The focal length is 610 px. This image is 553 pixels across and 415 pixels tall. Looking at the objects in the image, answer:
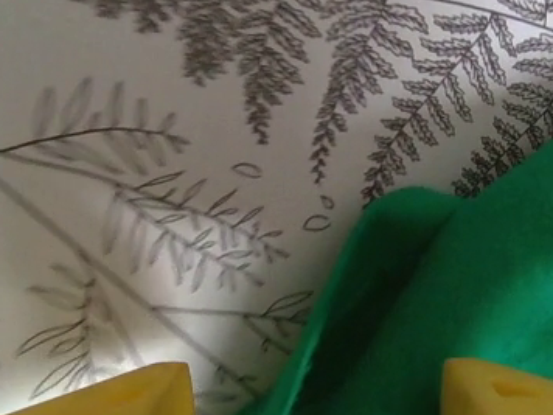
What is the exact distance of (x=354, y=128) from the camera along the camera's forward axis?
0.358 feet

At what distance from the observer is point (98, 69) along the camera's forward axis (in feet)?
0.306

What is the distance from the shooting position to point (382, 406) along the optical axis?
103 mm

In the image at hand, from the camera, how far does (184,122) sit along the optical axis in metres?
0.099

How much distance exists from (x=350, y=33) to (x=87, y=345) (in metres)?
0.070

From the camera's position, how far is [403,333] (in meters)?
0.105

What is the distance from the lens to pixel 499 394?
7.8 centimetres

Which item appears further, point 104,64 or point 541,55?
point 541,55

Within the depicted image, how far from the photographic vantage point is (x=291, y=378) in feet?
0.341

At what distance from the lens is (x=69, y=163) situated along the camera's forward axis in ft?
0.314

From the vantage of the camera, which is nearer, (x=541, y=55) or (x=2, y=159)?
(x=2, y=159)

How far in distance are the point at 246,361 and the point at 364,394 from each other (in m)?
0.023

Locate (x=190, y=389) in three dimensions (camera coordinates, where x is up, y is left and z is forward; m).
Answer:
(-0.027, 0.013, 0.095)

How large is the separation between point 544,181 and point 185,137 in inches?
2.51

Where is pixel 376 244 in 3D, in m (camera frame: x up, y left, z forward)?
(-0.007, -0.019, 0.113)

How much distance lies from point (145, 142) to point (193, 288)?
2.7cm
